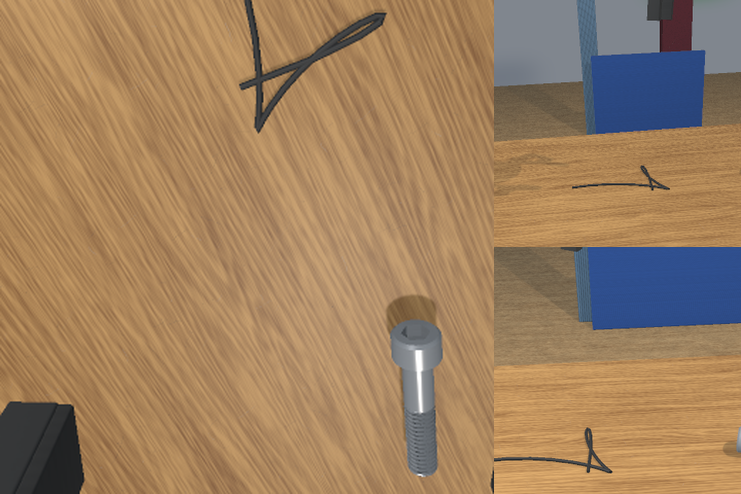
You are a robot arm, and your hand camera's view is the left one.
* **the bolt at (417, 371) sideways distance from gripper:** Right: 7 cm.
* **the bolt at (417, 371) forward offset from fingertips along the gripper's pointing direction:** 22 cm.
